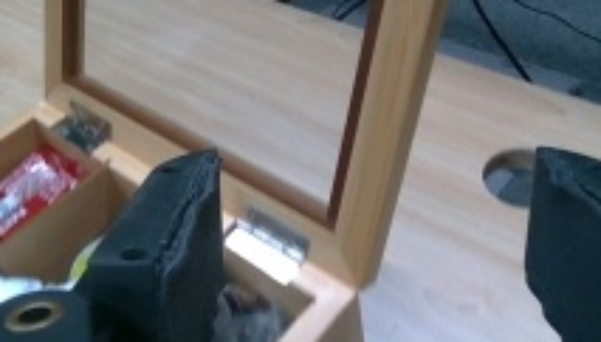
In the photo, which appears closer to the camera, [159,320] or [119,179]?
[159,320]

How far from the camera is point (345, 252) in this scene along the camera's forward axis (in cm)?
24.5

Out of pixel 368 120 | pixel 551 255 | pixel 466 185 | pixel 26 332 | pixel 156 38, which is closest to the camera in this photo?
pixel 26 332

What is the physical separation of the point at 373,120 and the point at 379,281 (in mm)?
136

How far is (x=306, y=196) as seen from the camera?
254mm

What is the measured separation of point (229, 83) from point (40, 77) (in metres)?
0.291

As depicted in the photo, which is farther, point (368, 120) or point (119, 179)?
point (119, 179)

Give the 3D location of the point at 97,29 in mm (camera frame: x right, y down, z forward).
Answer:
(-109, -76, 330)

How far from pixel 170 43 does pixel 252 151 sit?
75 millimetres

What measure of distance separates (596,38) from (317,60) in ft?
4.737

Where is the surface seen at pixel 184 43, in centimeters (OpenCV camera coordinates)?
(-5.6, -6.2, 29.7)

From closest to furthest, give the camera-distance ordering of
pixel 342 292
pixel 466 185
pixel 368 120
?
1. pixel 368 120
2. pixel 342 292
3. pixel 466 185

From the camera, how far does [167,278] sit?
0.229 ft

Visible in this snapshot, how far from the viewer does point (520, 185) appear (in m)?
0.377

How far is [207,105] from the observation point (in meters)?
0.290

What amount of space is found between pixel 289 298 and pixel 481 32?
143.7cm

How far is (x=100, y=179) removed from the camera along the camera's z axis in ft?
1.021

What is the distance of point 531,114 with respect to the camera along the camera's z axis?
0.403 meters

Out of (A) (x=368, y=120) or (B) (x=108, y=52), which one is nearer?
(A) (x=368, y=120)

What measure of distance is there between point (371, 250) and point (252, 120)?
8.0cm

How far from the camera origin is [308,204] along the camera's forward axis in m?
0.253

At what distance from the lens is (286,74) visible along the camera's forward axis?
264 mm

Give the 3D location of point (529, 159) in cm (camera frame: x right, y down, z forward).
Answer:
(14.5, -0.7, 38.5)
